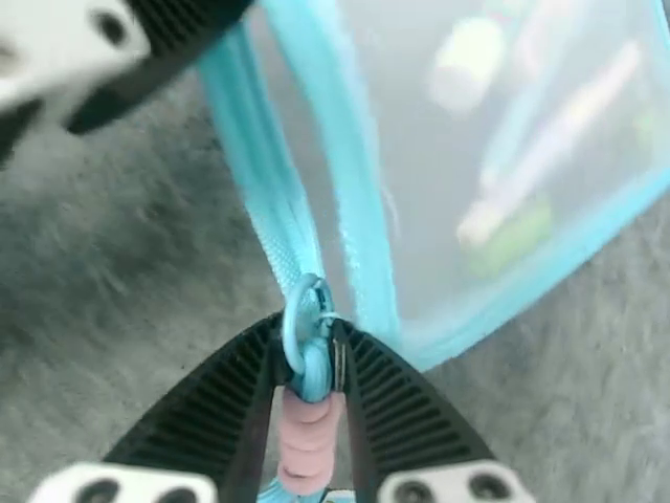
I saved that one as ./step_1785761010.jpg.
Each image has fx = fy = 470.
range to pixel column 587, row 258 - 221 mm
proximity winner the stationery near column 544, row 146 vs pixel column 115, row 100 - Pixel column 115, row 100
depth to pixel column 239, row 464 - 85 mm
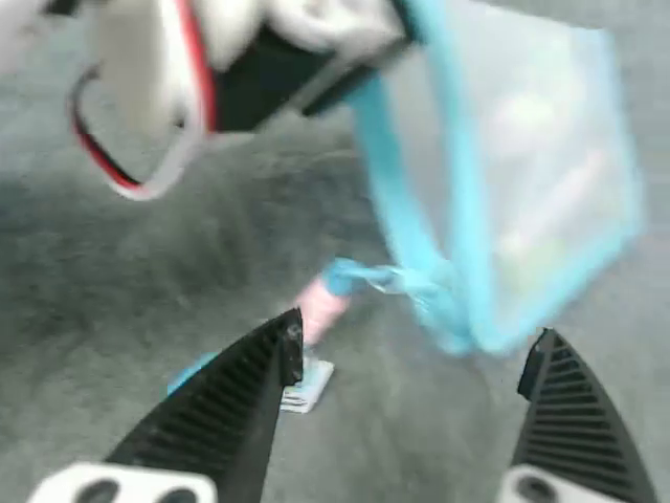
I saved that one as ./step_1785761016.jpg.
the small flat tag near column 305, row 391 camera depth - 219 mm
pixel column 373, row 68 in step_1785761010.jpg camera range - 182 mm
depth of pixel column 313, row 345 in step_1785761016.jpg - 223 mm
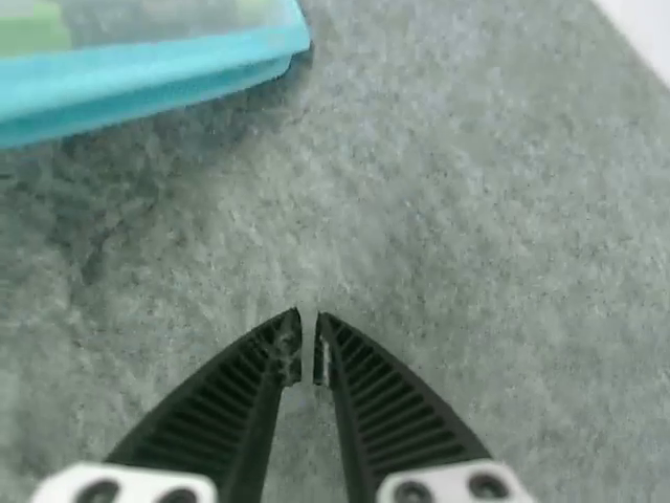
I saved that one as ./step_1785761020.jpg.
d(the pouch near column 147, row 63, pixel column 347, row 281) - 101 mm
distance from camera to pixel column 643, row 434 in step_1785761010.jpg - 227 mm
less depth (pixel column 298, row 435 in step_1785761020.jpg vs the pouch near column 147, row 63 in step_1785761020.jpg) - The pouch near column 147, row 63 in step_1785761020.jpg
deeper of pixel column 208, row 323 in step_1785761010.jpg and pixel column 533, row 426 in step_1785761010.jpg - Pixel column 533, row 426 in step_1785761010.jpg
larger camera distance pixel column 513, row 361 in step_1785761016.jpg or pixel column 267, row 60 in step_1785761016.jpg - Pixel column 513, row 361 in step_1785761016.jpg
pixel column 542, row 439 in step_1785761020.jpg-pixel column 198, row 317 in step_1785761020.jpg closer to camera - Pixel column 198, row 317 in step_1785761020.jpg
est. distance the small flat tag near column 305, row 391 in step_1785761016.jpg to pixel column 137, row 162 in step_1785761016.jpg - 128 mm
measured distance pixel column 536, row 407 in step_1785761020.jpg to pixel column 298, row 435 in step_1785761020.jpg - 110 mm
